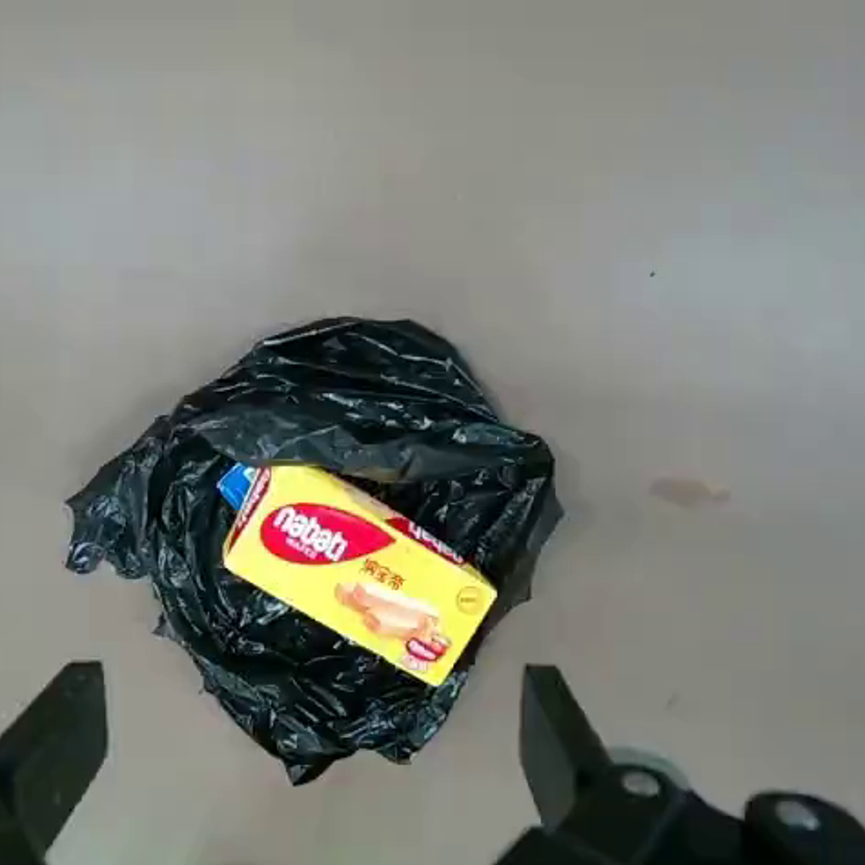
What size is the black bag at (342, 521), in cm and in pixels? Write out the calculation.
Actual size ≈ 33.2 cm
Opposite edges: (201, 670), (475, 383)
Size in pixels = √((475 − 201)² + (670 − 383)²) = 397 px
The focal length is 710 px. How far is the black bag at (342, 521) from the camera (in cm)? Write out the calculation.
Depth = focal length × actual size ÷ size in pixels = 710 × 33.2 ÷ 397 = 59.4 cm
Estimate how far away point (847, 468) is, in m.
0.626
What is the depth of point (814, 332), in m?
0.601
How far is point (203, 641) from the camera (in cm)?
61.7
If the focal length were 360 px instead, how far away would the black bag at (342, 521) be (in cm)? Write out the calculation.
Depth = focal length × actual size ÷ size in pixels = 360 × 33.2 ÷ 397 = 30.1 cm
